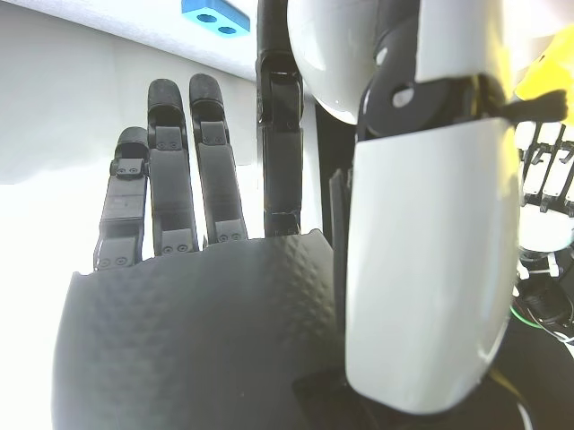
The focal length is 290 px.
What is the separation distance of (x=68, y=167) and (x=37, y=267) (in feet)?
0.317

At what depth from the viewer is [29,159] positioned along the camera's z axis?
239mm

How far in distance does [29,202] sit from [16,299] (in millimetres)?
86

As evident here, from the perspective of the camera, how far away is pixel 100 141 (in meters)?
0.282

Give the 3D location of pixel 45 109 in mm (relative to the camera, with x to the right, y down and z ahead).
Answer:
(-221, -110, 245)

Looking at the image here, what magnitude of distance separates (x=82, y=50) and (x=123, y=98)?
0.054m

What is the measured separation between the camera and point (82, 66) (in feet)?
0.868

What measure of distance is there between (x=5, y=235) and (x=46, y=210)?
0.036 m

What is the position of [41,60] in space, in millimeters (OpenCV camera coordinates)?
(-224, -155, 241)

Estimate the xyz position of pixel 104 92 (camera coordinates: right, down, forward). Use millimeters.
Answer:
(-188, -141, 281)

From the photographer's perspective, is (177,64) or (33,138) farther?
(177,64)

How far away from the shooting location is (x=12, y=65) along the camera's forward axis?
0.226 meters

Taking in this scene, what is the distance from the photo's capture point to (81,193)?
0.272 metres

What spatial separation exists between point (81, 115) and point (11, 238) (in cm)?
13.0

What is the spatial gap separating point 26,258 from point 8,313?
0.162 ft

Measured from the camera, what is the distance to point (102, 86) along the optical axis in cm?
27.9

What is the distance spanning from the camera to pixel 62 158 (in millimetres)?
258

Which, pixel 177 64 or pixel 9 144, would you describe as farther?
pixel 177 64

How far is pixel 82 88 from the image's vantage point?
26.6 centimetres

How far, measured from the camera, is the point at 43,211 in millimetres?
249
